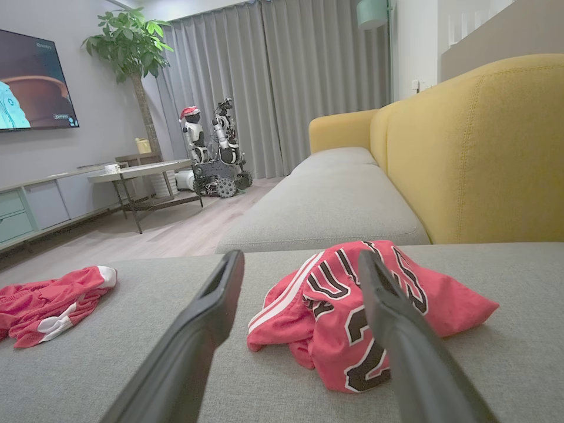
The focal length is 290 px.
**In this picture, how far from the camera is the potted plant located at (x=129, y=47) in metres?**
Maybe 3.12 meters.

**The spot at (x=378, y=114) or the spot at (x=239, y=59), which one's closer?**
Looks like the spot at (x=378, y=114).

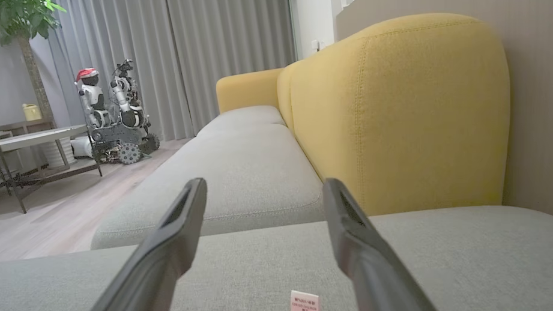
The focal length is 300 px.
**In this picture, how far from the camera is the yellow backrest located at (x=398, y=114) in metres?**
Maybe 0.54 meters.

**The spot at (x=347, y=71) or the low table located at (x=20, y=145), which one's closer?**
Looks like the spot at (x=347, y=71).

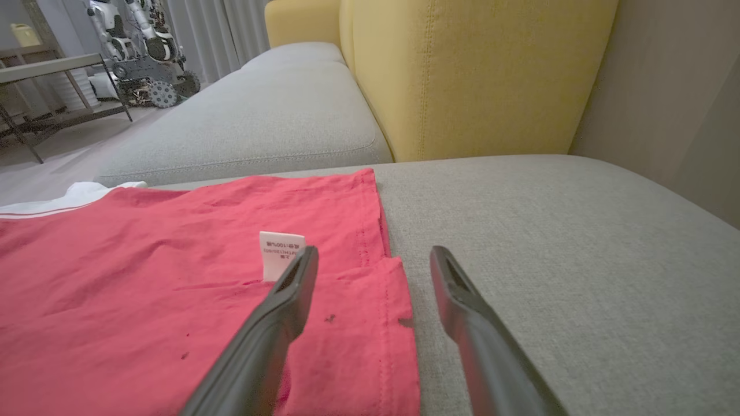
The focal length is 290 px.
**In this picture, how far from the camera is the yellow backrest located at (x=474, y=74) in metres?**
Maybe 0.41 meters.

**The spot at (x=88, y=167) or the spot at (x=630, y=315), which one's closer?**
Looks like the spot at (x=630, y=315).

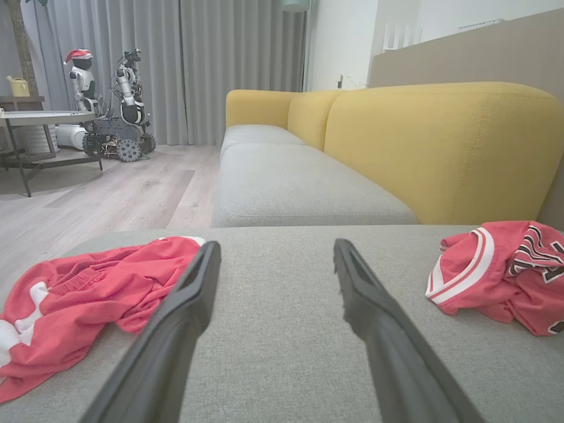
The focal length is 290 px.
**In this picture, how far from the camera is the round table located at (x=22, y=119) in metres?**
Maybe 1.55 meters.

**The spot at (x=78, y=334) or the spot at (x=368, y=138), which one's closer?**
Looks like the spot at (x=78, y=334).

